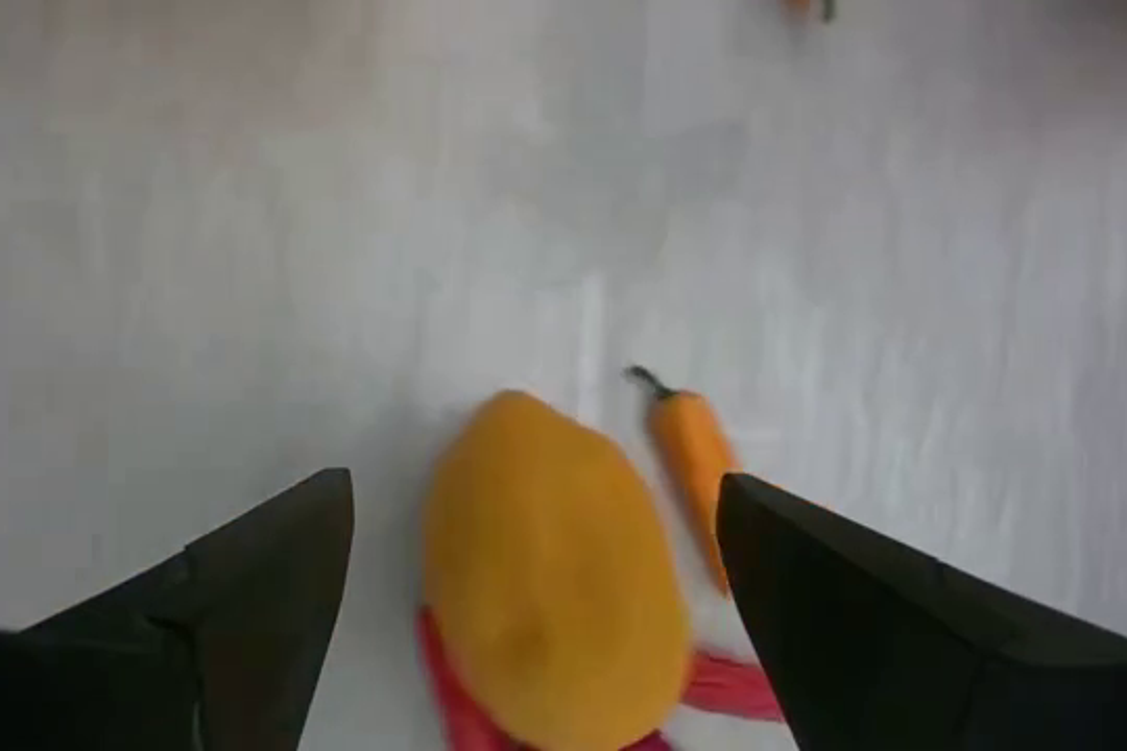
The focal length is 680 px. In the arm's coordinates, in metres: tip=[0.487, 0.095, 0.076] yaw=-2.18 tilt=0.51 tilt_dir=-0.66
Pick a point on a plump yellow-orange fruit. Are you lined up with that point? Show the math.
Plump yellow-orange fruit: pixel (552, 574)
Where the gripper would land: (525, 492)
Gap right in the picture ≈ 0.004 m
Gap up in the picture ≈ -0.015 m
Picture right, in the arm's axes = (cos(yaw), sin(yaw)) = (cos(-2.18), sin(-2.18)) = (-0.572, -0.820)
Picture up, in the arm's axes = (-sin(yaw), cos(yaw)) = (0.820, -0.572)
Move = gap right × picture right + gap up × picture up = 0.004 × (-0.572, -0.820) + (-0.015) × (0.820, -0.572) = (-0.015, 0.005) m
Goal = tip + move = (0.487, 0.095) + (-0.015, 0.005) = (0.472, 0.100) m
Length of the move = √((-0.015)² + 0.005²) = 0.016 m
Lined up (within 0.02 m)? 0.016 < 0.02, so yes
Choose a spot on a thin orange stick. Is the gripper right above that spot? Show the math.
Thin orange stick: pixel (696, 464)
Where the gripper would land: (525, 492)
Gap right in the picture ≈ 0.048 m
Gap up in the picture ≈ 0.007 m
Picture right, in the arm's axes = (cos(yaw), sin(yaw)) = (cos(-2.18), sin(-2.18)) = (-0.572, -0.820)
Picture up, in the arm's axes = (-sin(yaw), cos(yaw)) = (0.820, -0.572)
Move = gap right × picture right + gap up × picture up = 0.048 × (-0.572, -0.820) + 0.007 × (0.820, -0.572) = (-0.022, -0.043) m
Goal = tip + move = (0.487, 0.095) + (-0.022, -0.043) = (0.465, 0.052) m
Length of the move = √((-0.022)² + (-0.043)²) = 0.048 m
Lined up (within 0.02 m)? 0.048 ≥ 0.02, so no
